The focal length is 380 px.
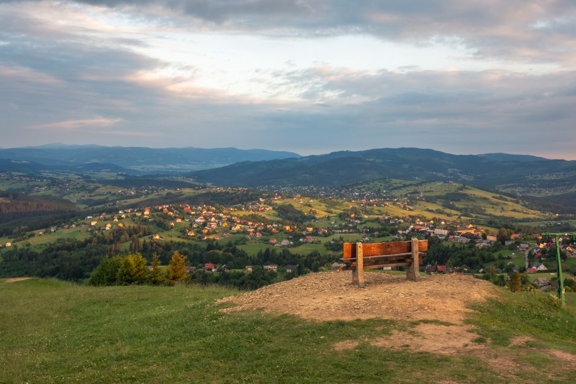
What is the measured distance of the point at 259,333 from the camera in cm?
1179

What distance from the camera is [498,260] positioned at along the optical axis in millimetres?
65334

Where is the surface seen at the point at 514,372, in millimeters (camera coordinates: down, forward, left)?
(3825, 8008, -4807)

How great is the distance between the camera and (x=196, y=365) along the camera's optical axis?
1012 centimetres

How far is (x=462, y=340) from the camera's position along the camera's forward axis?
10.0 meters

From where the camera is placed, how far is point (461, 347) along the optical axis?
9546 mm

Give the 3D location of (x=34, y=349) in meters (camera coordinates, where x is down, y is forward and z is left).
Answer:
(5.48, 13.64, 8.82)

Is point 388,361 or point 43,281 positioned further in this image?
point 43,281

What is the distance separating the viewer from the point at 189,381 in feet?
29.8

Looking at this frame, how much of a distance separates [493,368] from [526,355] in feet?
4.34

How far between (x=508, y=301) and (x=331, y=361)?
771 centimetres

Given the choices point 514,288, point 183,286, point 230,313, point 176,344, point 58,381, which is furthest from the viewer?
point 183,286

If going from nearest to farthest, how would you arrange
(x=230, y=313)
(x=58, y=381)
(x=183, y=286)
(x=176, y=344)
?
(x=58, y=381), (x=176, y=344), (x=230, y=313), (x=183, y=286)

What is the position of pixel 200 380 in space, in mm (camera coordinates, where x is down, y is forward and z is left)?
(4437, 9093, 2050)

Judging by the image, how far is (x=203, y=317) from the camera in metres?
14.7

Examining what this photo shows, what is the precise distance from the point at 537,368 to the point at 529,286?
11008mm

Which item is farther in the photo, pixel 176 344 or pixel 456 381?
pixel 176 344

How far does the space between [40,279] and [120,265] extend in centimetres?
759

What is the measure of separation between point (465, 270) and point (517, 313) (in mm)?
55493

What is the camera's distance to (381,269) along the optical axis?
91.3 ft

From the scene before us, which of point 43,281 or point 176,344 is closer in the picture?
point 176,344

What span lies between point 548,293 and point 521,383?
9.67 meters

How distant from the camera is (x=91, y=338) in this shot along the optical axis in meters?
14.3
